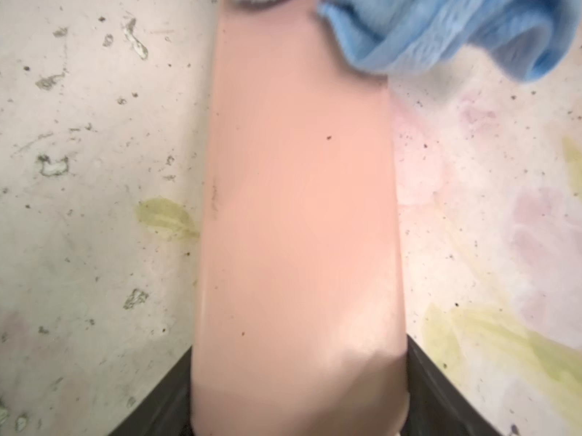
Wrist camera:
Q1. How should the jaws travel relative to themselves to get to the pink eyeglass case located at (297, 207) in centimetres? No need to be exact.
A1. left 0, then up 5, then forward 2

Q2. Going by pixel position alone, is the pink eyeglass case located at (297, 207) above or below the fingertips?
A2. above

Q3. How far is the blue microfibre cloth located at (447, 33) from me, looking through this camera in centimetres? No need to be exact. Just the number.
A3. 8

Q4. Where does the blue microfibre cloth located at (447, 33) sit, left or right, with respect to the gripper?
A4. right

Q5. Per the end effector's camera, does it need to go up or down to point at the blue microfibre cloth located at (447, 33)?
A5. up

